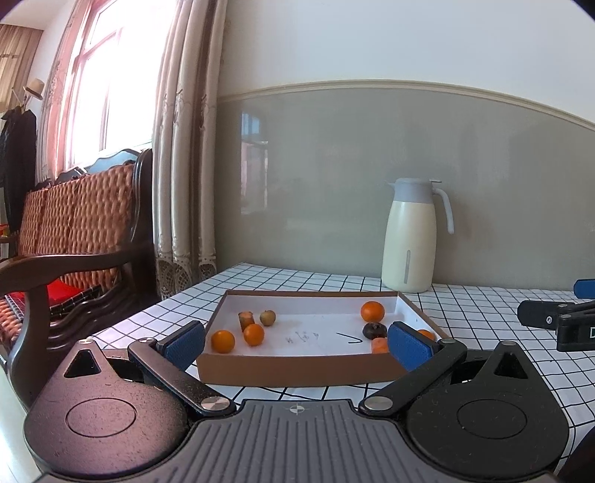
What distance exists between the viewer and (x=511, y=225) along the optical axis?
0.614 metres

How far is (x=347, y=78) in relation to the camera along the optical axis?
691 millimetres

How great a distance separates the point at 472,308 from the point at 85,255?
959 mm

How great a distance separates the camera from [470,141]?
61.1 cm

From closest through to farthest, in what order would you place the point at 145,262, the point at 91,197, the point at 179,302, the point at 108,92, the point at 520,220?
the point at 179,302
the point at 520,220
the point at 145,262
the point at 91,197
the point at 108,92

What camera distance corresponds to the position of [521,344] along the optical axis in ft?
1.164

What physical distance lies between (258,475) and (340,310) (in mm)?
485

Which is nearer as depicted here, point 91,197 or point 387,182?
point 387,182

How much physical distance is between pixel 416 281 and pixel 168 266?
708 mm

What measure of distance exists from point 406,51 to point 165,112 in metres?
0.758

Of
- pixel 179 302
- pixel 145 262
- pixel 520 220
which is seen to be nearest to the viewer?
pixel 179 302

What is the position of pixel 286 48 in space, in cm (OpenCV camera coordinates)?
(-3.6, -67.9, 72.3)

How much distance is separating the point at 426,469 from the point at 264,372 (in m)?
0.287

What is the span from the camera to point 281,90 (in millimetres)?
750

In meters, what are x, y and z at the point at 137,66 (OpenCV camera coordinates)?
(-0.835, -0.991, 1.016)

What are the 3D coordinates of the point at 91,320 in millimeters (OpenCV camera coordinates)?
(-616, 191, 649)

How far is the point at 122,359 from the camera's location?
81mm

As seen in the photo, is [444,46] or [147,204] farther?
[147,204]

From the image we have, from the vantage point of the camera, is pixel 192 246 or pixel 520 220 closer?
pixel 520 220

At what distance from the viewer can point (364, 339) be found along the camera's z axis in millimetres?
424

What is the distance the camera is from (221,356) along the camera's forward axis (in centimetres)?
29.3

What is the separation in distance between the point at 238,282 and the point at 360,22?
881 millimetres

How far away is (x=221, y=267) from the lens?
0.920m
